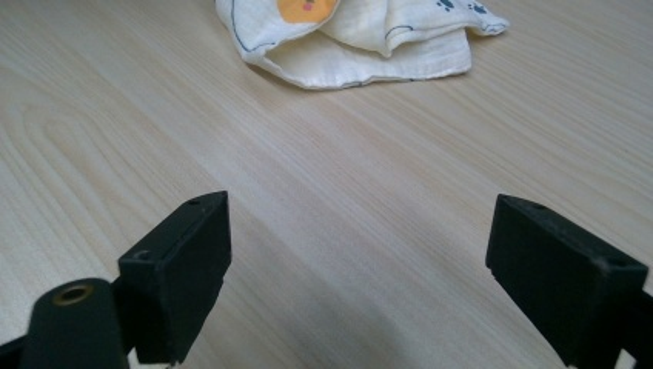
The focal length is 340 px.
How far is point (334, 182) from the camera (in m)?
0.165
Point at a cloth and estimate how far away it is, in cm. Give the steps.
Location: (331, 43)
Opposite edges: (234, 44), (467, 44)
Size in pixels = 467 - 234 = 233 px
Actual size ~ 15.0 cm
Distance = focal length * actual size / size in pixels = 340 * 15.0 / 233 = 21.9 cm
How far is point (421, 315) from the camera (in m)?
0.136
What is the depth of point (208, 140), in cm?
16.7
